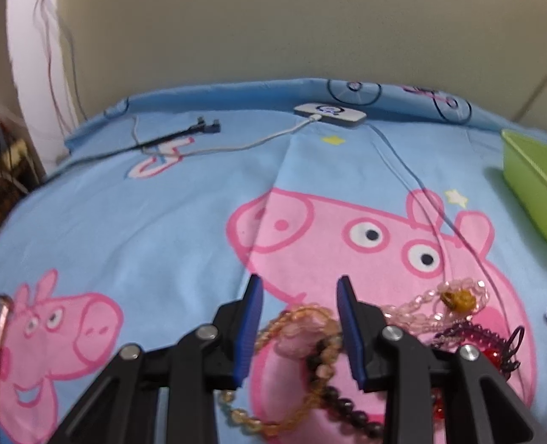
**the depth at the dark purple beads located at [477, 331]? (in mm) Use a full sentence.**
The dark purple beads located at [477, 331] has a depth from the camera of 108 millimetres.

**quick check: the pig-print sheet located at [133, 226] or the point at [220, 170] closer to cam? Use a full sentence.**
Of the pig-print sheet located at [133, 226] and the point at [220, 170], the camera is closer to the pig-print sheet located at [133, 226].

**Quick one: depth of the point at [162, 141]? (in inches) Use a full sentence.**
Looking through the camera, the point at [162, 141] is about 13.0 inches away.

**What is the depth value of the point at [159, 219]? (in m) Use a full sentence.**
The distance between the lens and the point at [159, 219] is 0.206 metres.

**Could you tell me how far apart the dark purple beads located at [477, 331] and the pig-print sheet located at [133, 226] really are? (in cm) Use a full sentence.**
The segment joining the dark purple beads located at [477, 331] and the pig-print sheet located at [133, 226] has a length of 26.4 centimetres.

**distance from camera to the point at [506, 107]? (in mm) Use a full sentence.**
The camera is separated from the point at [506, 107] by 285 millimetres.

